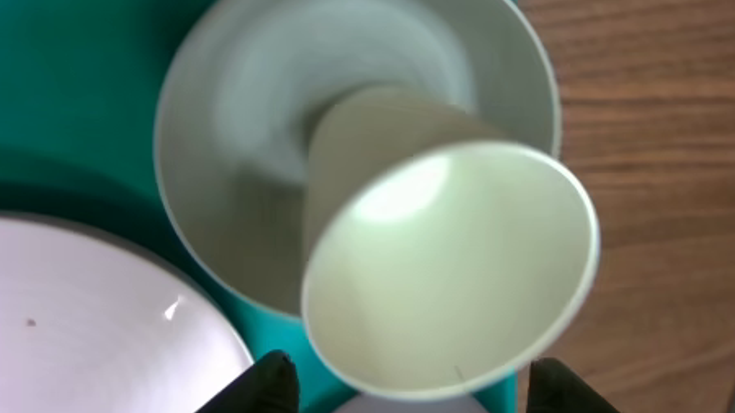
gripper pushed 8 cm where it points... still short of the grey bowl seen at (232,75)? Write 1 for yes and 0 for no.

1

Is the small white cup seen at (446,271) positioned less than 6 cm from the arm's fingertips? Write 1 for yes and 0 for no.

0

Do you need to move left to be aligned with the grey bowl seen at (232,75)? Write 1 for yes and 0 for no.

1

